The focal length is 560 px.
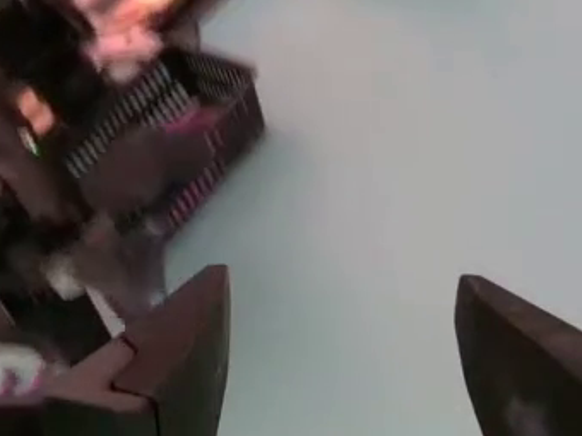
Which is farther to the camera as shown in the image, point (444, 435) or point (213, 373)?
point (444, 435)

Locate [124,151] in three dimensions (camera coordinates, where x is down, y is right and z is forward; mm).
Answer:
(-30, -74, 249)

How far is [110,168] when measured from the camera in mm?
251

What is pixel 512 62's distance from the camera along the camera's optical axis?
0.350 m

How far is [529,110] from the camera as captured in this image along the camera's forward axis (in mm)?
324

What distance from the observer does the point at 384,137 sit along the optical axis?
0.360m

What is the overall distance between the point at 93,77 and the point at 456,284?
0.409m

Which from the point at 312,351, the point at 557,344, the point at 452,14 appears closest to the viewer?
the point at 557,344

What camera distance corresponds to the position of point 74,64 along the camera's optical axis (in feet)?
1.418

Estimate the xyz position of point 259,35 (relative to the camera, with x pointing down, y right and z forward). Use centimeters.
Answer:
(-16.1, -2.8, 48.4)

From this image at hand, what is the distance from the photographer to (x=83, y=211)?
278 mm

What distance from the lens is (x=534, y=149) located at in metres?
0.309

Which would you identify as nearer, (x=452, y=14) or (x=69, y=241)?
(x=69, y=241)

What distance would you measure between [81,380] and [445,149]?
303 millimetres

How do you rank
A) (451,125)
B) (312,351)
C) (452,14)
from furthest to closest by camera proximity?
(452,14) > (451,125) > (312,351)

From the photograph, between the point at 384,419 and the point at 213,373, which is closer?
the point at 213,373

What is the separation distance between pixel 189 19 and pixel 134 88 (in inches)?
6.47

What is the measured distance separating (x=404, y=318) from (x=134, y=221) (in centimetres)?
14.5

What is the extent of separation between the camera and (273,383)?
0.300 metres

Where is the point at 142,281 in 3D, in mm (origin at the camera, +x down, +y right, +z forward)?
(32, -74, 282)

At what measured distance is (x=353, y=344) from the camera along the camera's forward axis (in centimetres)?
29.3

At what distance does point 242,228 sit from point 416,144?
0.125m

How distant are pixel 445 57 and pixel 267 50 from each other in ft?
0.517
